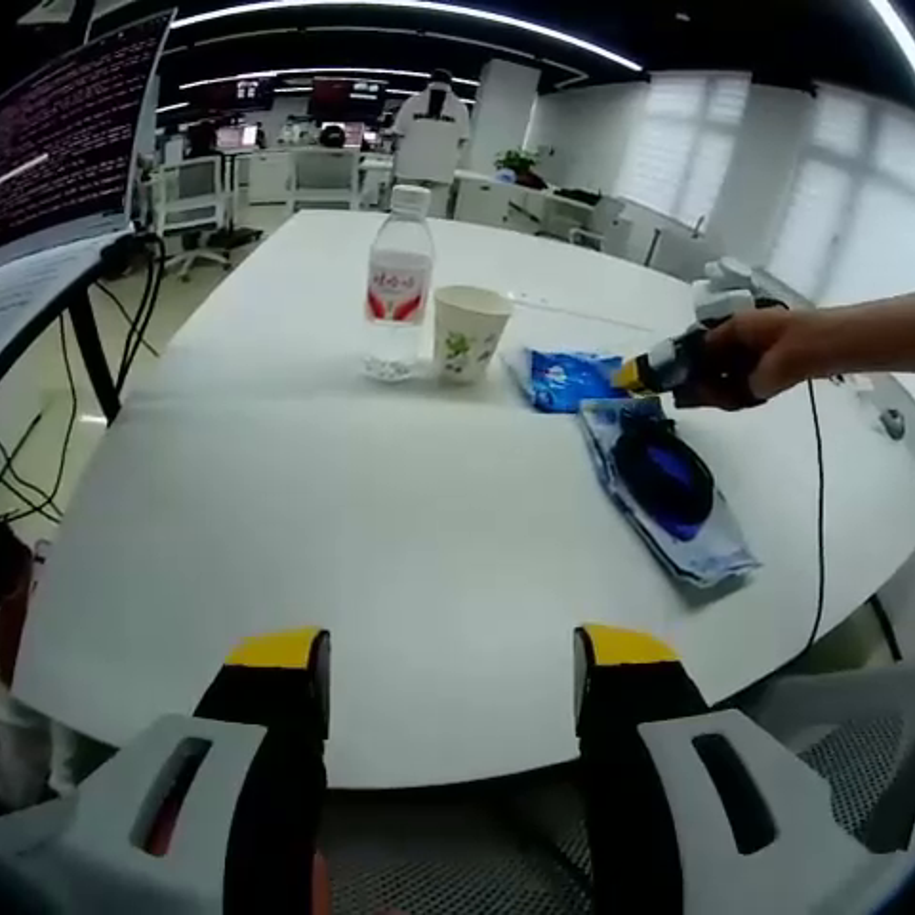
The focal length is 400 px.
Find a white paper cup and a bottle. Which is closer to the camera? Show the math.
White paper cup: at (469, 315), depth ≈ 33.3 cm
Bottle: at (403, 252), depth ≈ 29.1 cm
Comparison: 29.1 < 33.3
Closer: bottle
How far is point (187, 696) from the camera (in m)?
0.151
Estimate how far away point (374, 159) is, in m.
2.648
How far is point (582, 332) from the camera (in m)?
0.554
